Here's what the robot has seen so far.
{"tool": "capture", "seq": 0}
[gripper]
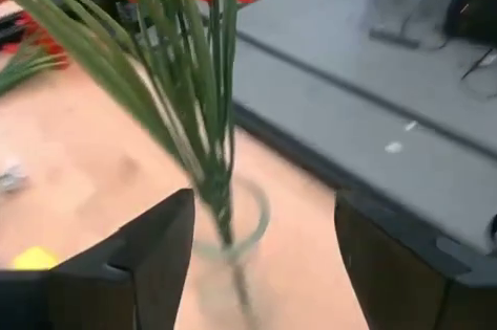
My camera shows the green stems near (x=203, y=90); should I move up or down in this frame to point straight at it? Looks like up.
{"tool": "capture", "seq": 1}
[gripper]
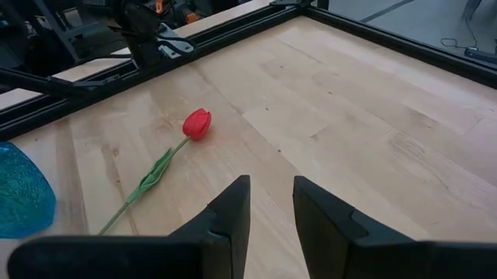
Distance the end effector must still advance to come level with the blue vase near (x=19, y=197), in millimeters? Estimated 123 millimetres.
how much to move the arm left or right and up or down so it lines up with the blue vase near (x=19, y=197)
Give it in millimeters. Just 248 millimetres left and 88 millimetres down.
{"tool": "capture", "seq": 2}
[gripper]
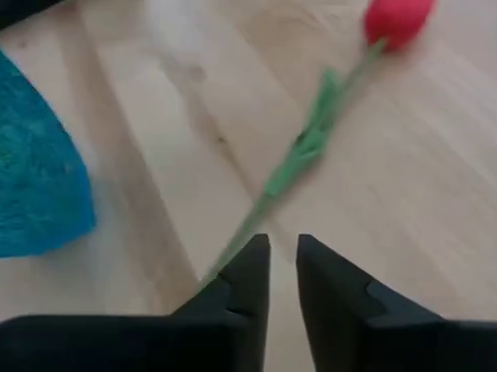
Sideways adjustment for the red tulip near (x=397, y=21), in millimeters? It comes to 68 millimetres right.
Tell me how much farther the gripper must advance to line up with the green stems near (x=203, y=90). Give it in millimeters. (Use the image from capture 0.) 32 millimetres along the approach axis.
